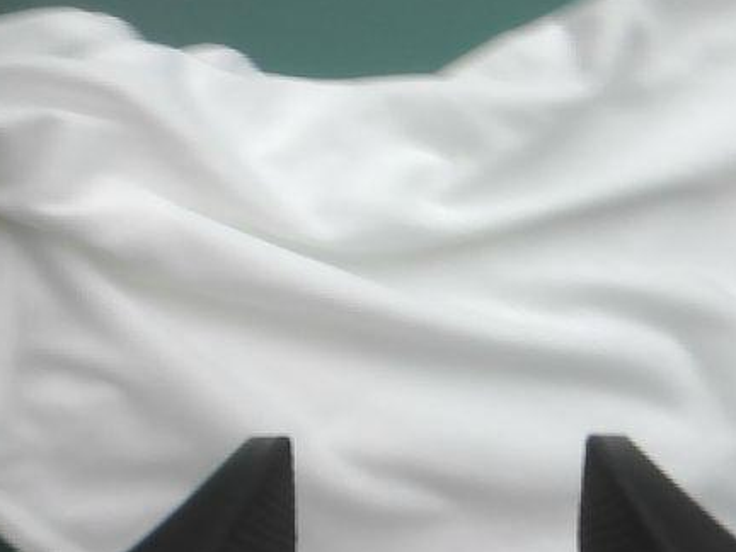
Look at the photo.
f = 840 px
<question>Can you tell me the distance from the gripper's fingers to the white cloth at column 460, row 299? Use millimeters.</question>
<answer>203mm.</answer>
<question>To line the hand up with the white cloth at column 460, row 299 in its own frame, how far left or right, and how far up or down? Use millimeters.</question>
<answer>Right by 10mm, down by 51mm.</answer>
